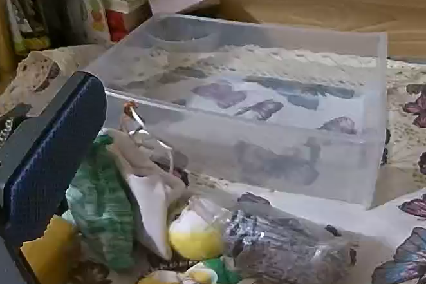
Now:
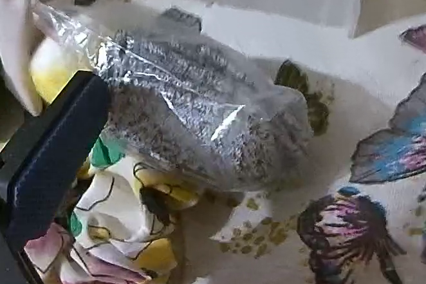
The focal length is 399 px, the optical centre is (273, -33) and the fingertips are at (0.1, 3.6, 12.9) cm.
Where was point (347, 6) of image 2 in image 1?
[365, 190]
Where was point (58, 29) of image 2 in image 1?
[198, 208]
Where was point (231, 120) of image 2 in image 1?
[317, 254]
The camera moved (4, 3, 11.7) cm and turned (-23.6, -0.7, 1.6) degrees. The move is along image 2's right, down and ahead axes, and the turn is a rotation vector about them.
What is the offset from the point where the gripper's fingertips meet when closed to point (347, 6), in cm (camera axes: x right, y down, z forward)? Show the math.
Same point in image 1: (365, 190)
Lens distortion: too large to triangulate
Depth ~ 18.4 cm
Right of the camera = (x - centre x) * depth / focal length = (347 - 273) * 18.4 / 399 = 3.4 cm
Down from the camera = (y - centre y) * depth / focal length = (6 - (-33)) * 18.4 / 399 = 1.8 cm
From the fingertips = (right, down, depth) - fingertips = (3.4, 1.8, 18.4) - (0.1, 3.6, 12.9) = (3.3, -1.8, 5.5) cm
Between the fingers? no
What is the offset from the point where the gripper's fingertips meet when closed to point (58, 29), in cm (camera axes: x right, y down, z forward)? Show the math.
Same point in image 1: (198, 208)
Lens distortion: noticeable, but triangulation still works here
Without the rotation = (198, 208) rotated by (23.6, 0.7, -1.6) degrees = (217, 21)
Shift in x = 217 - 58 = 159 px
Pixels from centre = 217 - 273 = -56 px
Depth = (focal length * move right - pixels from centre * move ahead) / shift = (399 * 4 - (-56) * 11.7) / 159 = (1596 - (-655.2)) / 159 = 2251.2 / 159 = 14.2 cm
Right of the camera ~ -8.6 cm
Down from the camera ~ 2.5 cm
From the fingertips = (right, down, depth) - fingertips = (-8.6, 2.5, 14.2) - (0.1, 3.6, 12.9) = (-8.7, -1.1, 1.3) cm
Between the fingers? no
